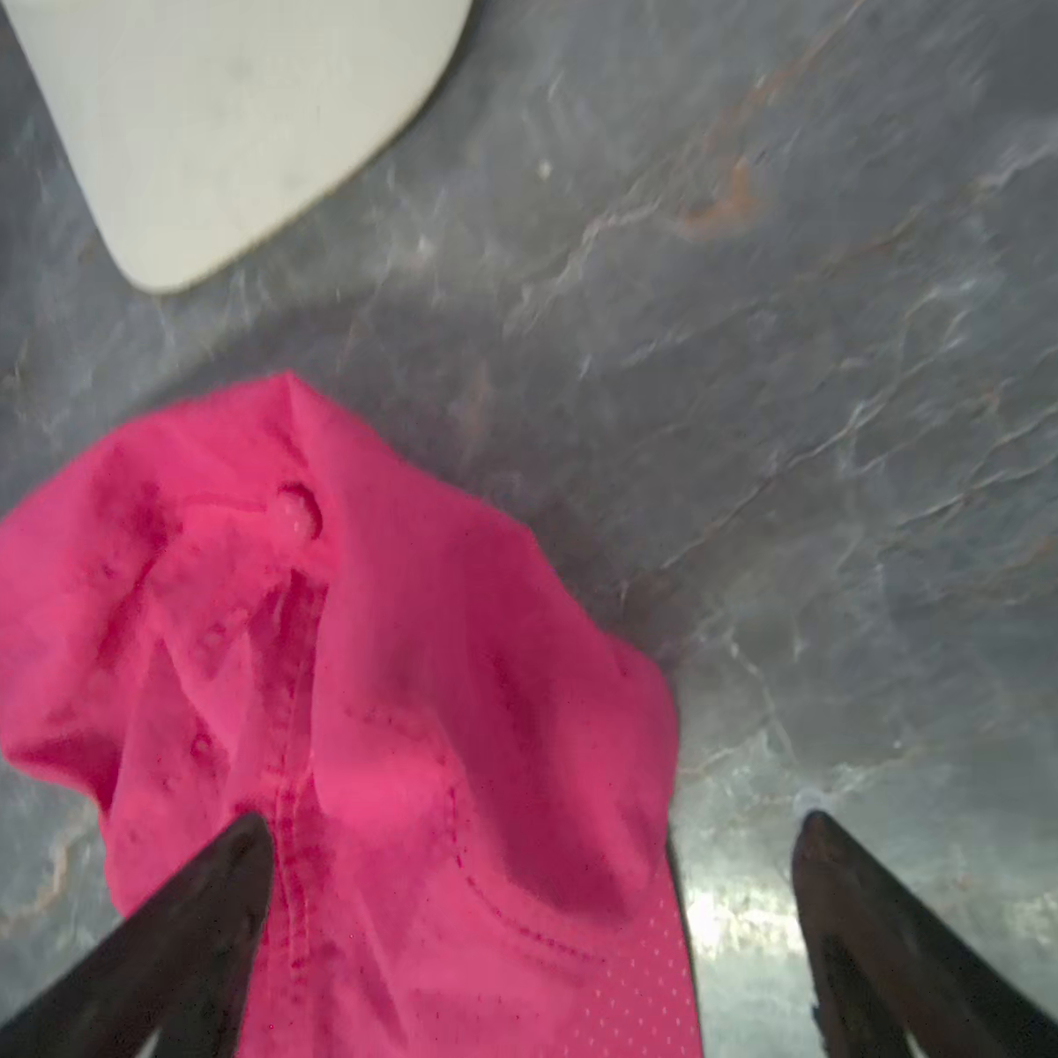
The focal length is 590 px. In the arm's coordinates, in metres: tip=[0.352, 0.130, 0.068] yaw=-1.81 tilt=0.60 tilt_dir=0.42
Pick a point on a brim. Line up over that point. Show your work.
Brim: at (224, 108)
Going straight down, the gripper lands at: (617, 735)
Error right in the image ≈ -0.109 m
Error up in the image ≈ 0.157 m
Image right, in the arm's axes = (cos(yaw), sin(yaw)) = (cos(-1.81), sin(-1.81)) = (-0.237, -0.972)
Image up, in the arm's axes = (-sin(yaw), cos(yaw)) = (0.972, -0.237)
Move = error right × image right + error up × image up = -0.109 × (-0.237, -0.972) + 0.157 × (0.972, -0.237) = (0.178, 0.069) m
Target = tip + move = (0.352, 0.130) + (0.178, 0.069) = (0.530, 0.199) m
Distance to move = √(0.178² + 0.069²) = 0.191 m
Lined up already (within 0.02 m)? 0.191 ≥ 0.02, so no
